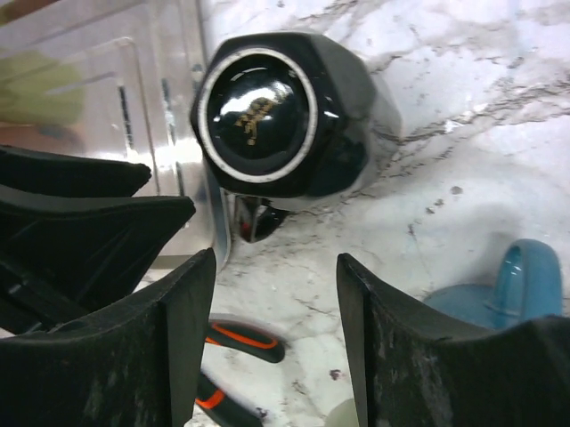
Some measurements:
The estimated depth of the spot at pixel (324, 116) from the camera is one hundred fifteen millimetres.
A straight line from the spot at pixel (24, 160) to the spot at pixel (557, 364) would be two hundred twenty-two millimetres long.
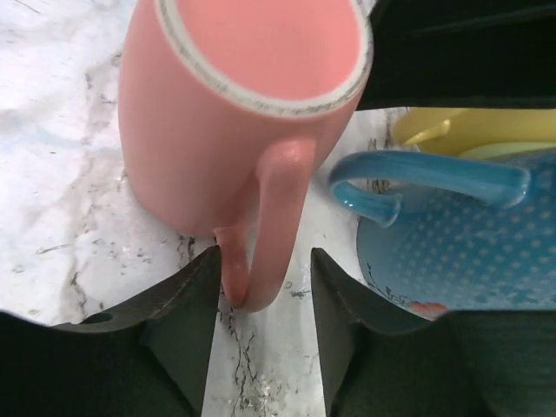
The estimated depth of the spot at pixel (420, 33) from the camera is one hundred two millimetres.
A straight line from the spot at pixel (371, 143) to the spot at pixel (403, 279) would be ninety-two millimetres long.
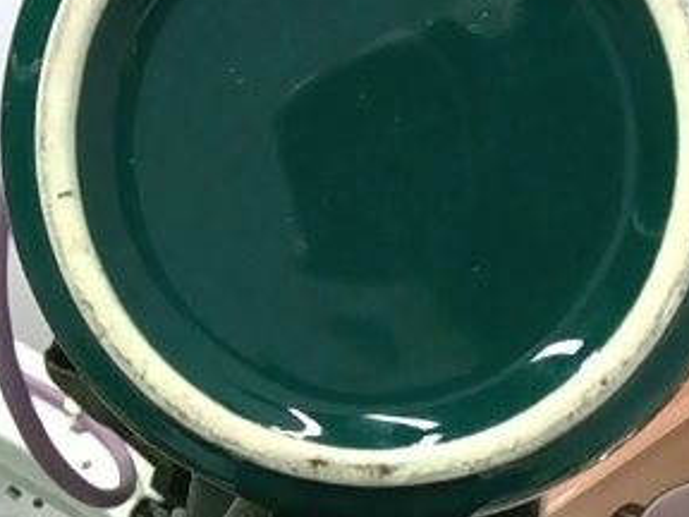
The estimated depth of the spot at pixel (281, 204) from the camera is one hundred four millimetres.
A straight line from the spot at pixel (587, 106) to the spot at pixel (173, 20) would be forty-five millimetres long.
